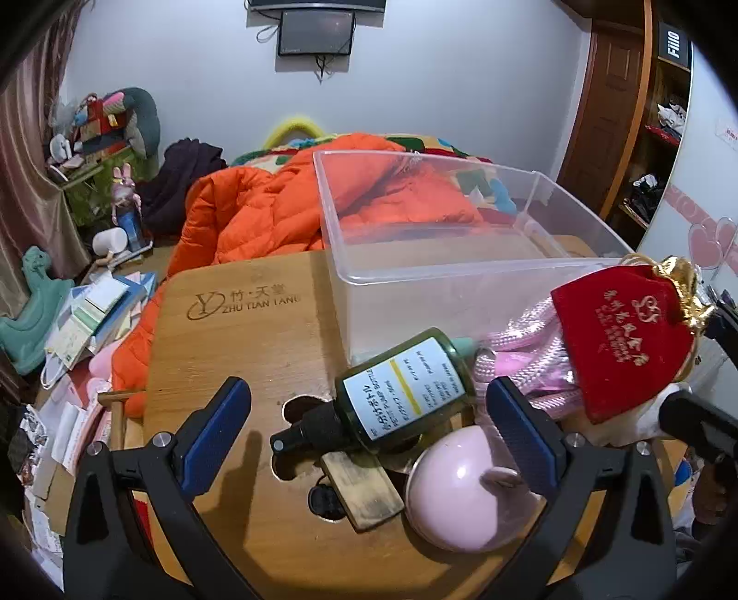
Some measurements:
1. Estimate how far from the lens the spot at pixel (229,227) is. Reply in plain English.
Close to 0.9 feet.
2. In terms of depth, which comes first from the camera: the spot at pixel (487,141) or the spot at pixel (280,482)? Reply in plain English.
Pretty sure it's the spot at pixel (280,482).
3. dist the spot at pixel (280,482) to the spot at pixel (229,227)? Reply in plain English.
It comes to 0.9 feet.
